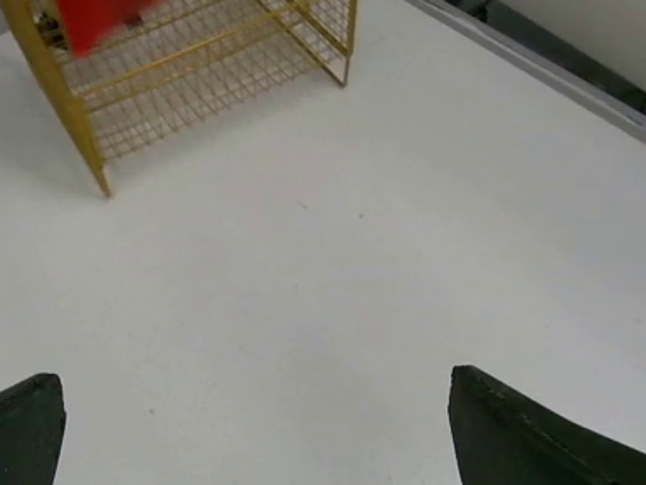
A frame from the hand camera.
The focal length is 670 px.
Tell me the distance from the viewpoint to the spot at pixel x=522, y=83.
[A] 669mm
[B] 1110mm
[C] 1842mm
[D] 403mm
A
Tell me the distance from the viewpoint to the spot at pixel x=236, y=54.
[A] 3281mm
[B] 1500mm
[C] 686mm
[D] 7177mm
C
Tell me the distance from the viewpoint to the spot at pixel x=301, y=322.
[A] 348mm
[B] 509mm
B
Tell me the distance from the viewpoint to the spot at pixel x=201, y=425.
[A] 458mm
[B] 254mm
A
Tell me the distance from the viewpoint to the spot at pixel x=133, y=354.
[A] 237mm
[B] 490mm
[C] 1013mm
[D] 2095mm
B
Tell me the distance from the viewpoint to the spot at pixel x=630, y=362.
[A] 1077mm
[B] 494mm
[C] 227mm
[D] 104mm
B
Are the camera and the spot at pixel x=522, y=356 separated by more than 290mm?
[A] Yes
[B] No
A
